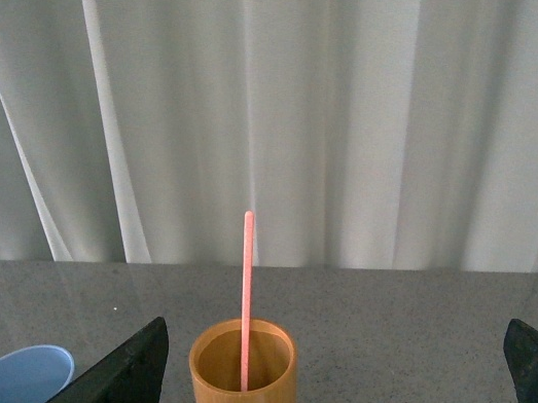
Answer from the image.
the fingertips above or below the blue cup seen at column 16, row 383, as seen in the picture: above
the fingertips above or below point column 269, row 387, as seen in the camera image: above
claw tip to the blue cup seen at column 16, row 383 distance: 369 millimeters
